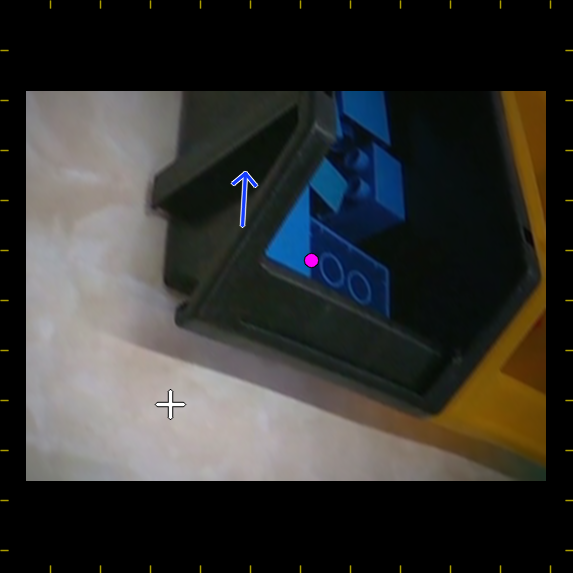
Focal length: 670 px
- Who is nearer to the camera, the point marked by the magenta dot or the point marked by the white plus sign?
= point marked by the white plus sign
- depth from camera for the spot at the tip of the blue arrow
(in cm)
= 20.0
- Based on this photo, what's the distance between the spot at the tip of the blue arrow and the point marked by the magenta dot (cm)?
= 5.7
